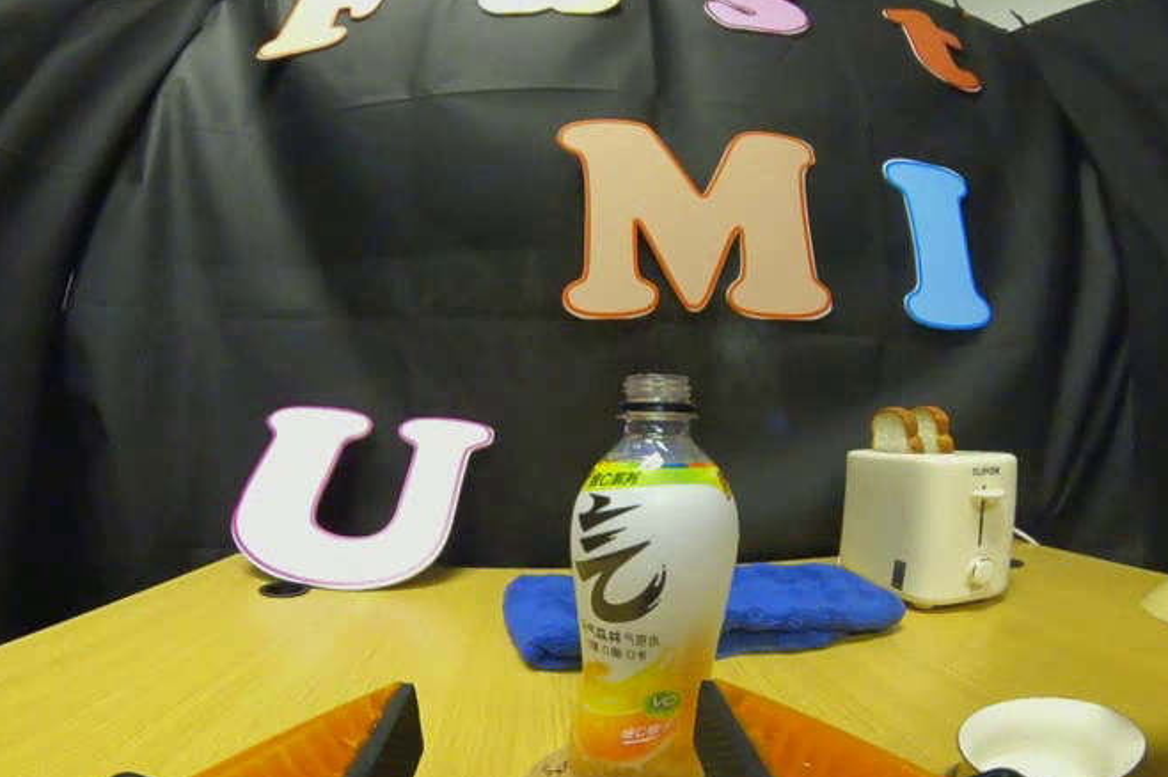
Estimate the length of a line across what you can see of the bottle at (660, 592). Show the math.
True size ≈ 5.3 cm
Edge pixels: (575, 591), (728, 593)
Apparent size = √((728 − 575)² + (593 − 591)²) = 153 px
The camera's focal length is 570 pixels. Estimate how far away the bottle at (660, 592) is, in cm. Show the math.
Distance from the camera = focal length × true size ÷ apparent size = 570 × 5.3 ÷ 153 = 19.7 cm
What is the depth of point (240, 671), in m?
0.316
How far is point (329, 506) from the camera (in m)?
0.657
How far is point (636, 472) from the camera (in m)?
0.190
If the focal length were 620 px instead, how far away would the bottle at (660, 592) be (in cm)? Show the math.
Distance from the camera = focal length × true size ÷ apparent size = 620 × 5.3 ÷ 153 = 21.5 cm
